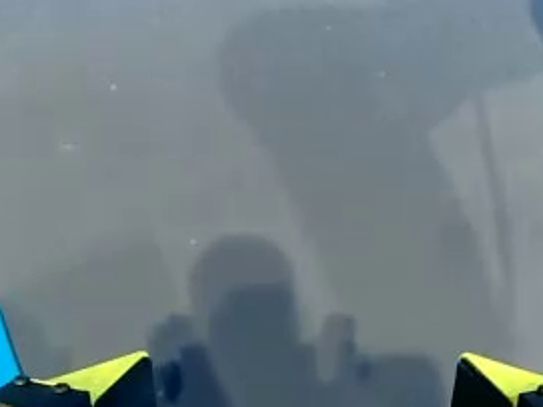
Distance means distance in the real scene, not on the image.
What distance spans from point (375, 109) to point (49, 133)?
26.8 cm

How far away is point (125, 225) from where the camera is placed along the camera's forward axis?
297mm

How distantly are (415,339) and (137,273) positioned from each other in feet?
0.672

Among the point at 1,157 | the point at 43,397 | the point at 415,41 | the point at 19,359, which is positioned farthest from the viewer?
the point at 415,41

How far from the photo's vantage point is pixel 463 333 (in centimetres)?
28.4

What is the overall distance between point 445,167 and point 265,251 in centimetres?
15.7

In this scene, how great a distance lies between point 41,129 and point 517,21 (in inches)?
18.64

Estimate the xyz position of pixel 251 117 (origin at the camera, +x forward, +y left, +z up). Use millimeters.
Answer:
(321, 16, 66)

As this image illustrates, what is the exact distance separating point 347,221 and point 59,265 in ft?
0.714

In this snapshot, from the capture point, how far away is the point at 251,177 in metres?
0.309

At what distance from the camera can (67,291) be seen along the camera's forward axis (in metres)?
0.282

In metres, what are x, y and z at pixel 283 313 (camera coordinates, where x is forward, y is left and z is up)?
(0.285, -0.008, -0.076)

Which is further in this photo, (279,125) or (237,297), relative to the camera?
(279,125)

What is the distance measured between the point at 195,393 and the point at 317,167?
7.32 inches

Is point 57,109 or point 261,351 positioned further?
point 57,109

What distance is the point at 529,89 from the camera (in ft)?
1.121

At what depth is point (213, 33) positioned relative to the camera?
1.119 ft

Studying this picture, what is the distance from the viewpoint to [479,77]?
341 mm

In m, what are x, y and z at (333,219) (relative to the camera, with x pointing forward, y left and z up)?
(0.303, -0.045, -0.012)

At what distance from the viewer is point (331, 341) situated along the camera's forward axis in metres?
0.281

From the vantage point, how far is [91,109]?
0.319 m

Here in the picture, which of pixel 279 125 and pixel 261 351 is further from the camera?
pixel 279 125

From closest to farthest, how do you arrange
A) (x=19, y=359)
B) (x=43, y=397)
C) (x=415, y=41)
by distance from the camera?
(x=43, y=397), (x=19, y=359), (x=415, y=41)
